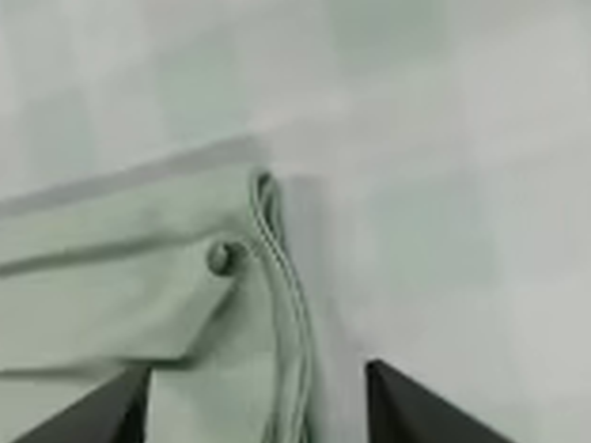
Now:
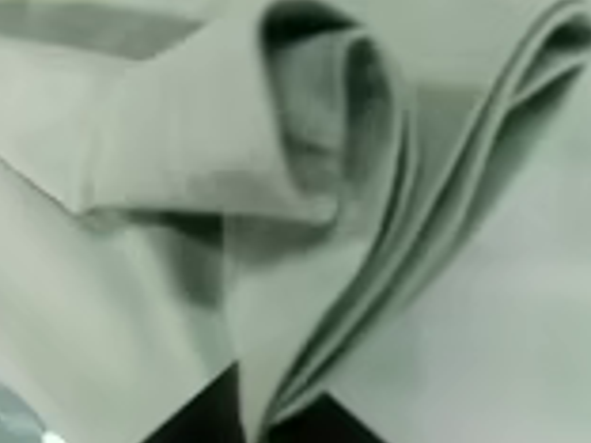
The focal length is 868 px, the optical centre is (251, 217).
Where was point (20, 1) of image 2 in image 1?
out of view
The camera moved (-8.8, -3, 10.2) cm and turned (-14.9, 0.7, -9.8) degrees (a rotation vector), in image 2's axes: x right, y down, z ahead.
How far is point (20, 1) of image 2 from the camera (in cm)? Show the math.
Match in image 1: out of view, so can't triangulate
Depth: about 33.8 cm
